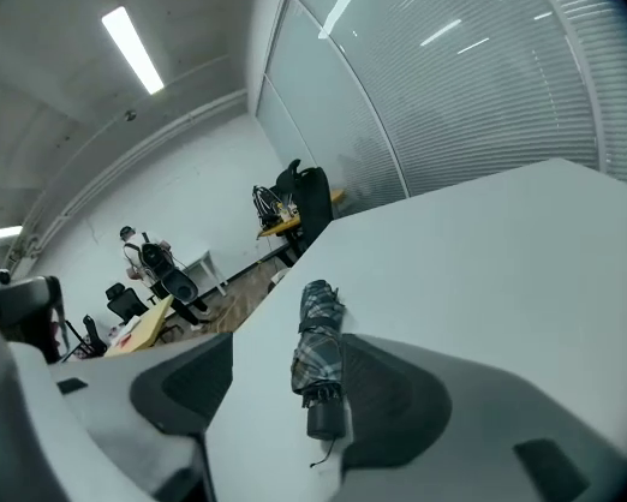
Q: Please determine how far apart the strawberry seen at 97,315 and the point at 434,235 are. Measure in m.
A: I don't see the strawberry anywhere in the frame.
